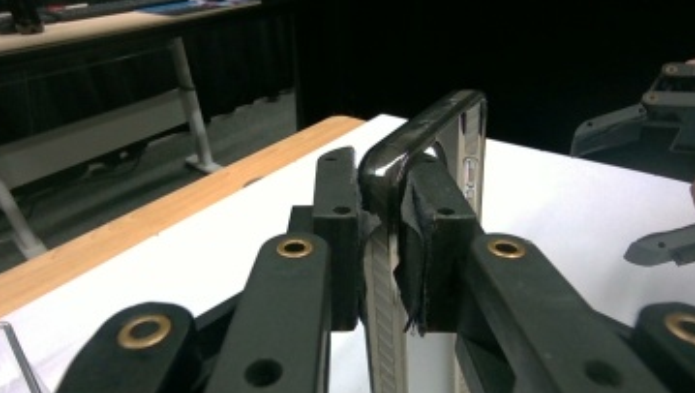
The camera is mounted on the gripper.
Any idea how far point 310,101 is from the phone case seen at 382,304?

1559 millimetres.

Which is closest to the camera between point 70,119 and the phone case seen at 382,304?

The phone case seen at 382,304.

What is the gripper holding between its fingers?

A phone case

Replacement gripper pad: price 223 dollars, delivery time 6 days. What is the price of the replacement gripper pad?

223 dollars

For my depth test, please say which of point 413,59 and point 310,101 is the farther object.

Point 310,101.

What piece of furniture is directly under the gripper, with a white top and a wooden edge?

Table

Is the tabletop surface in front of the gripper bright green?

No, the tabletop surface is white.

